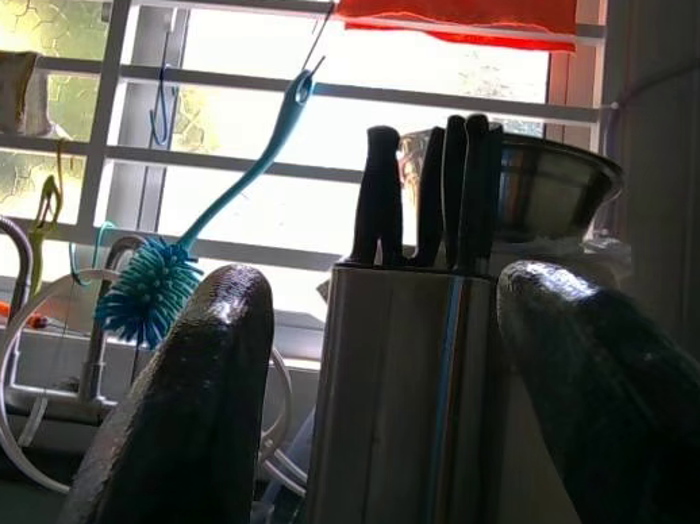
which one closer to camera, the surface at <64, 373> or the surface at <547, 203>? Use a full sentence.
Comparing the surface at <64, 373> with the surface at <547, 203>, the nearer to the camera is the surface at <547, 203>.
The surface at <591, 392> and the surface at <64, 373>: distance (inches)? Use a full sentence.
The segment joining the surface at <591, 392> and the surface at <64, 373> has a length of 25.5 inches.
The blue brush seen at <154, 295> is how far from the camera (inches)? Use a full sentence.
In camera coordinates, the blue brush seen at <154, 295> has a depth of 16.9 inches.
